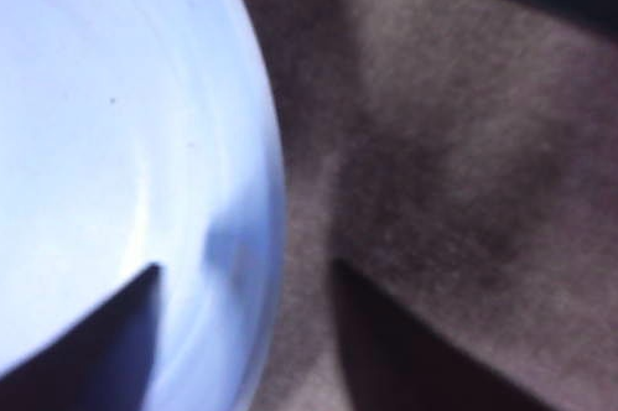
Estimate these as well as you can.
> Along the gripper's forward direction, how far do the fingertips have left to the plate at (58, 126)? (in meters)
0.032 m
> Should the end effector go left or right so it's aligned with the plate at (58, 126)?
Left
